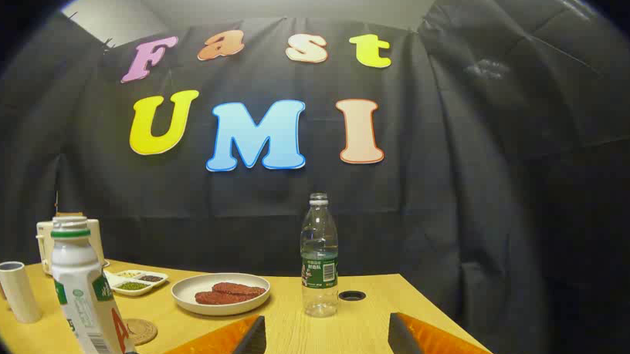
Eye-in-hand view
Seen from the camera, the small divided dish at (138, 281) lies at a depth of 41.9 centimetres.
From the viewpoint of this photo, the white plate at (221, 292) is 42.0 centimetres away.
Of the two, point (286, 287) and the round cork coaster at (143, 331), the one nearest the camera is the round cork coaster at (143, 331).
Along the camera's viewing axis, point (166, 156) is 84.3 centimetres out.
Out of point (460, 141) and point (140, 298), the one further from the camera is point (460, 141).
